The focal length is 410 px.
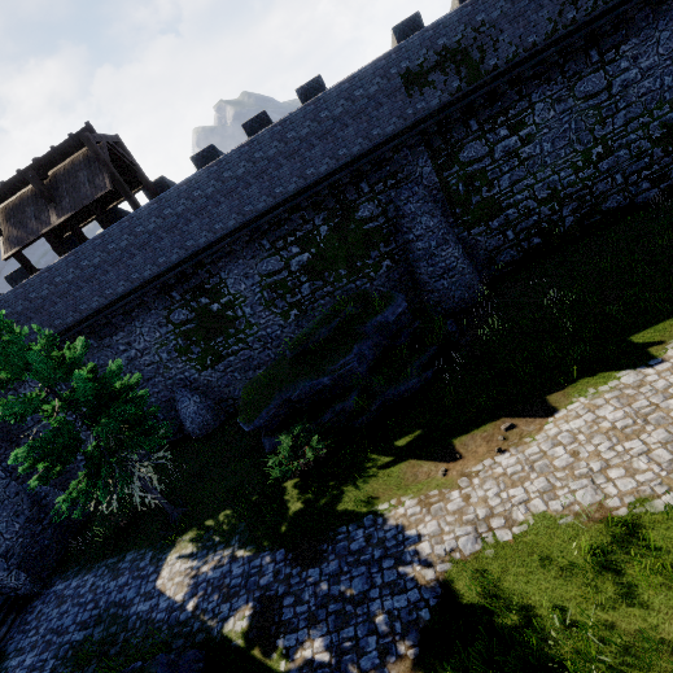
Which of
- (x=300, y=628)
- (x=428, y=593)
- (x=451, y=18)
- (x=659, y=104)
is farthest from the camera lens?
(x=659, y=104)

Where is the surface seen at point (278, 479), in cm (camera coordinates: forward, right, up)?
(1457, -207, -512)

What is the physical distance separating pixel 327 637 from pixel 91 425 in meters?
9.58

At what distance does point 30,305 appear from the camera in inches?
756

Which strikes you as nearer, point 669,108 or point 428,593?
point 428,593

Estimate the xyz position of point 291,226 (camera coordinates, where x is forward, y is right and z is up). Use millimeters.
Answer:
(18577, -1982, 4797)

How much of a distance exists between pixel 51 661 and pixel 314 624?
392 inches

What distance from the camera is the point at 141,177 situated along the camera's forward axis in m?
20.6

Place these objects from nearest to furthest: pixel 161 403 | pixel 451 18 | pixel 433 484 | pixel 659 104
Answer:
pixel 433 484 → pixel 451 18 → pixel 659 104 → pixel 161 403

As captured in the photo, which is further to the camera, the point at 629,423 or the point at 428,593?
the point at 629,423

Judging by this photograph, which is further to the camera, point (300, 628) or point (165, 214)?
point (165, 214)

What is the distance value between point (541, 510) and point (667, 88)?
1827 centimetres

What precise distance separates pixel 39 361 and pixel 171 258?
25.7ft

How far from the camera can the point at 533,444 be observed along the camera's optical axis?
10.6 meters

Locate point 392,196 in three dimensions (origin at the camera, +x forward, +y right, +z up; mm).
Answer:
(18405, 2445, 6047)

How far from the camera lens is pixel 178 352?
2100cm

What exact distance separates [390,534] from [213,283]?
13.9m

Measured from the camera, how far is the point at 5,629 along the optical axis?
1540 cm

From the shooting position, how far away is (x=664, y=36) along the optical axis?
54.0ft

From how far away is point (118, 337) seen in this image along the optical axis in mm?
20557

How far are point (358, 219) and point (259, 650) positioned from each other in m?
15.9

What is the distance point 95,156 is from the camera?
17667mm

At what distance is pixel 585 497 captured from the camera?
8.75 meters
